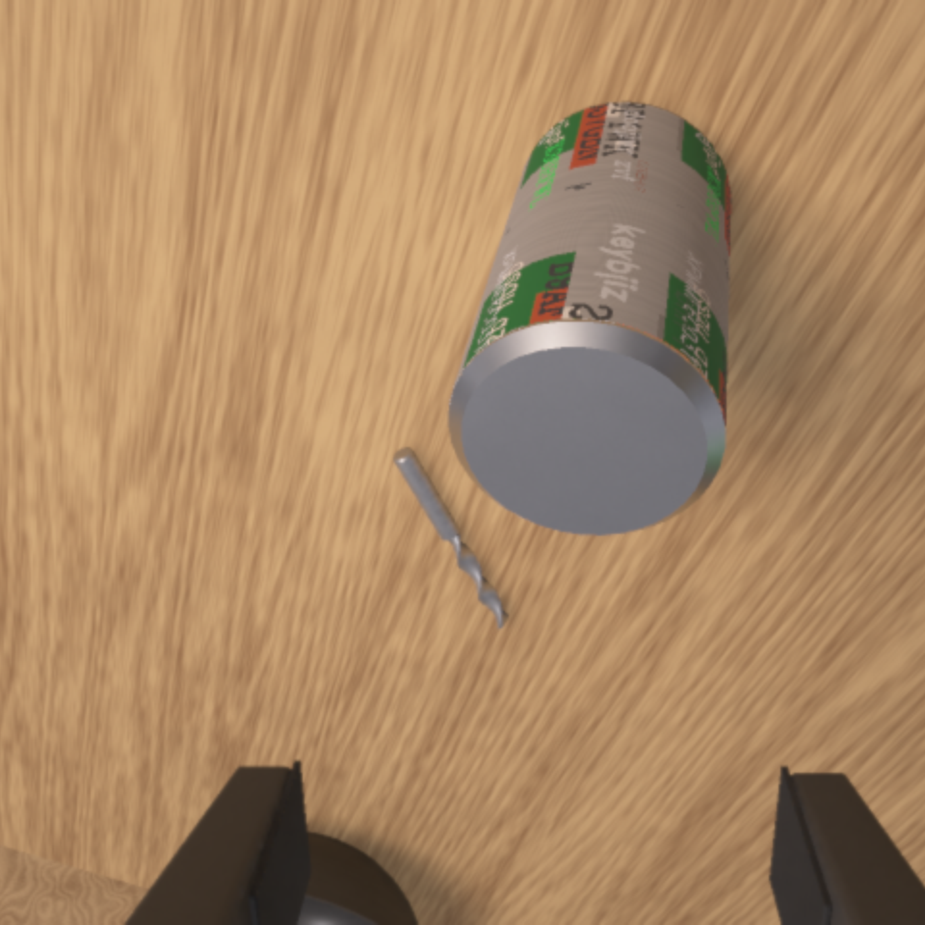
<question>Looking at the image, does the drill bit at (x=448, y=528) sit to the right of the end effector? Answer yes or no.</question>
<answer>No.</answer>
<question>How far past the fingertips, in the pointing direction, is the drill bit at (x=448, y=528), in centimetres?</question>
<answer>Around 29.9 centimetres to go.</answer>
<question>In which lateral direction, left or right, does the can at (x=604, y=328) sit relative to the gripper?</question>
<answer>Confirmed: right.</answer>
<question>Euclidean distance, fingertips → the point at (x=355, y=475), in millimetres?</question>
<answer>Estimated at 326 millimetres.</answer>
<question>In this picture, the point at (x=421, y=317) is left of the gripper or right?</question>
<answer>Left, as far as I can tell.</answer>
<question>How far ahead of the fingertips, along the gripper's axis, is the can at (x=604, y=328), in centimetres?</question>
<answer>It's 12.6 centimetres.</answer>
